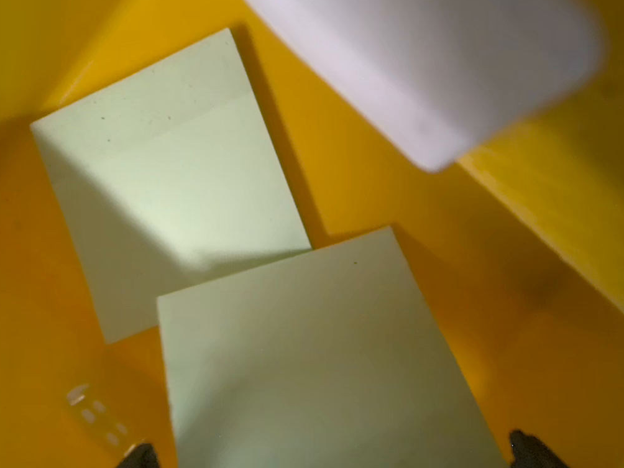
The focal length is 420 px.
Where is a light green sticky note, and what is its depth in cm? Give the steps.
Position in the image: (172, 192)
Edges: (67, 224), (273, 147)
Size in pixels = √((273 − 67)² + (224 − 147)²) = 220 px
Actual size ≈ 8.5 cm
Depth = focal length × actual size ÷ size in pixels = 420 × 8.5 ÷ 220 = 16.2 cm
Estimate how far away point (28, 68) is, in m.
0.14
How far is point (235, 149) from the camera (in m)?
0.15
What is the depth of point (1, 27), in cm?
12.3
